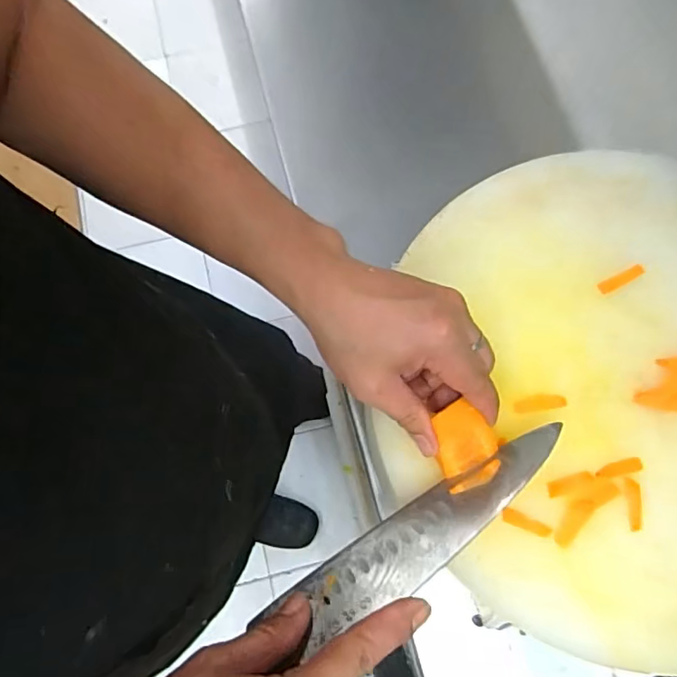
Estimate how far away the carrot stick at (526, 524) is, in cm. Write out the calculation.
Endpoints: (502, 512), (551, 533)
True span ≈ 3.5 cm
Span in the image = √((551 − 502)² + (533 − 512)²) = 53 px
Focal length ≈ 530 px
Depth = focal length × true span ÷ span in the image = 530 × 3.5 ÷ 53 = 35.0 cm
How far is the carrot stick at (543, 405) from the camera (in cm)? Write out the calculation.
Endpoints: (513, 406), (566, 400)
True span ≈ 3.7 cm
Span in the image = √((566 − 513)² + (406 − 400)²) = 53 px
Depth = focal length × true span ÷ span in the image = 530 × 3.7 ÷ 53 = 37.0 cm
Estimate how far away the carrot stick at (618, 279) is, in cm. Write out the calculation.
Endpoints: (599, 291), (643, 267)
True span ≈ 3.7 cm
Span in the image = √((643 − 599)² + (291 − 267)²) = 50 px
Depth = focal length × true span ÷ span in the image = 530 × 3.7 ÷ 50 = 39.2 cm
